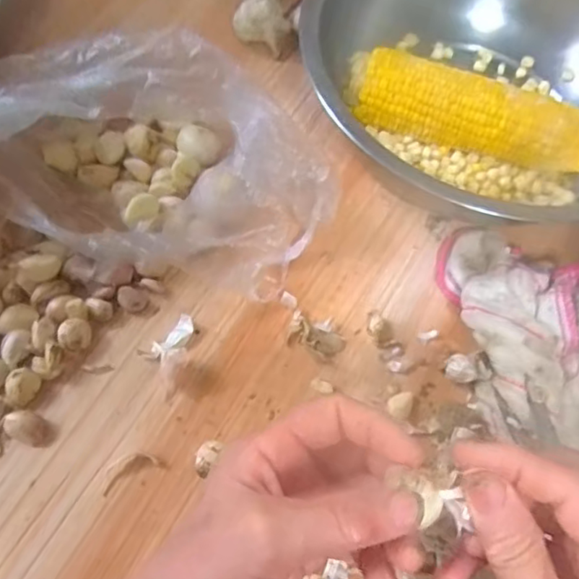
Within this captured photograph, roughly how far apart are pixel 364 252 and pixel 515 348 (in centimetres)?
12.3

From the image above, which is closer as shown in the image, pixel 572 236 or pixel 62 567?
pixel 62 567

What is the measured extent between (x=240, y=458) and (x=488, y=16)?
0.383 metres

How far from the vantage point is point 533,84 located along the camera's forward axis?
0.506 meters

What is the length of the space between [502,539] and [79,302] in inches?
10.88

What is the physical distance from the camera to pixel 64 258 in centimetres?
35.9

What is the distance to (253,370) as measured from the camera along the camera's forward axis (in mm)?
370

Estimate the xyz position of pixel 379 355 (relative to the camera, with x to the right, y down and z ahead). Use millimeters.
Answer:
(59, 44, 379)

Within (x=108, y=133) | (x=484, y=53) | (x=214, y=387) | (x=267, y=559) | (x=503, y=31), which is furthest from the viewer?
(x=484, y=53)

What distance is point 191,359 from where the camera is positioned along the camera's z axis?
0.366m

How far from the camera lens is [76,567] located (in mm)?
305

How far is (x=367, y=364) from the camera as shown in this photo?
14.79 inches

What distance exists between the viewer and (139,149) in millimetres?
408

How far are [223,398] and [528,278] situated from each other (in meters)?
0.206

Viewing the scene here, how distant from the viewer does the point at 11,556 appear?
1.007 ft

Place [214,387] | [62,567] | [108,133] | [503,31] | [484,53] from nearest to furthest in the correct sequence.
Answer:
[62,567], [214,387], [108,133], [503,31], [484,53]

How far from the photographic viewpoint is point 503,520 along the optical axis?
0.221 m

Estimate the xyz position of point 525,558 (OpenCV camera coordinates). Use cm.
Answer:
(8.7, 10.0, 21.2)

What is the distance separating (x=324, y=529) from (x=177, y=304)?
0.671 feet

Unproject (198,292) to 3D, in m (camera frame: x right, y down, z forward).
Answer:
(-0.061, 0.002, 0.383)

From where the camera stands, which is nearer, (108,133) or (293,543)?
(293,543)

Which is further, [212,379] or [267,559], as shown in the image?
[212,379]

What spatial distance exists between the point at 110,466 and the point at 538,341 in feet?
0.866
